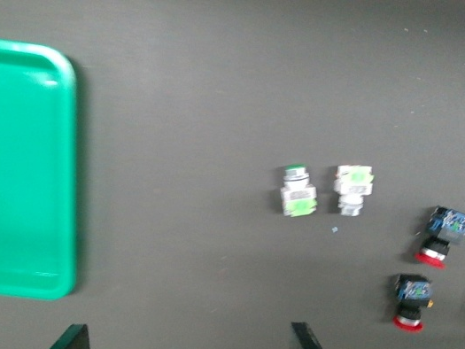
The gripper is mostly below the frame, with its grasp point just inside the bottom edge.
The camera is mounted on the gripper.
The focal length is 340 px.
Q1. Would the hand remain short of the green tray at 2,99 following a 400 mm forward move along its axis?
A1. no

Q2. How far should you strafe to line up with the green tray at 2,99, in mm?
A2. left: 257 mm

